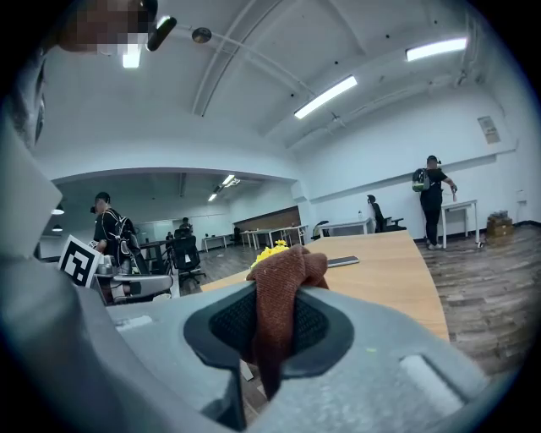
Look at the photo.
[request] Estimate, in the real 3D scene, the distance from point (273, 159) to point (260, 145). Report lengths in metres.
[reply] ~0.491 m
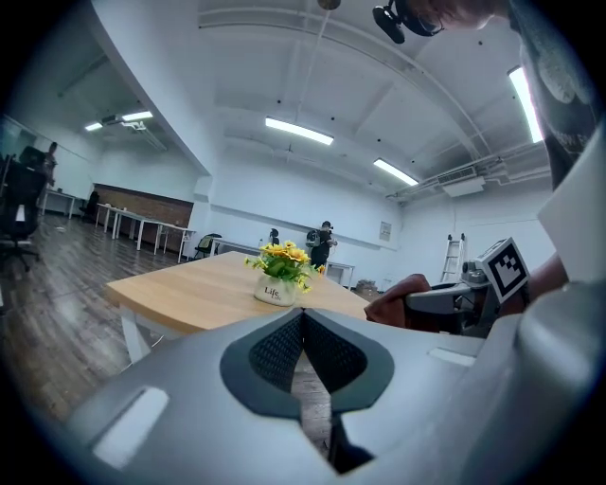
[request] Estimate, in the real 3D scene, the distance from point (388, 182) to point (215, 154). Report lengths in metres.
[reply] ~4.728 m
